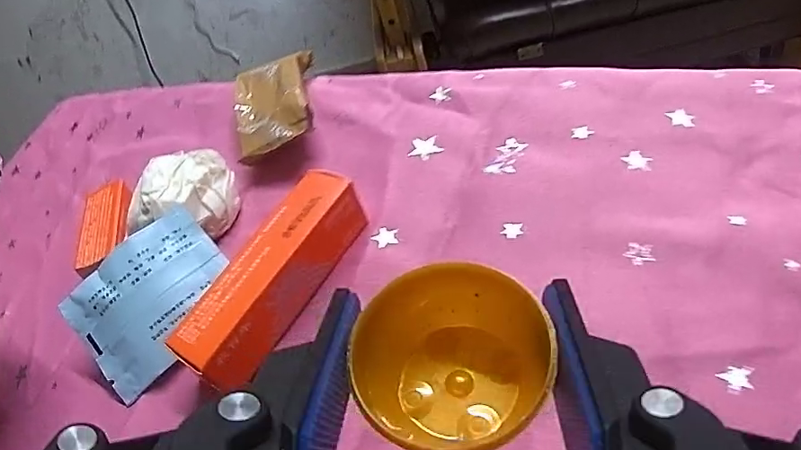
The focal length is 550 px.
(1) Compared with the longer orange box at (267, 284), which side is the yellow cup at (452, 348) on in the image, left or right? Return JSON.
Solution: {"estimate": "right"}
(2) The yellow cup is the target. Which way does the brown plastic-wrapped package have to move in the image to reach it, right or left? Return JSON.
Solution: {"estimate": "right"}
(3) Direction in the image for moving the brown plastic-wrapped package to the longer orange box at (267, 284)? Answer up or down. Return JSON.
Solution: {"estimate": "down"}
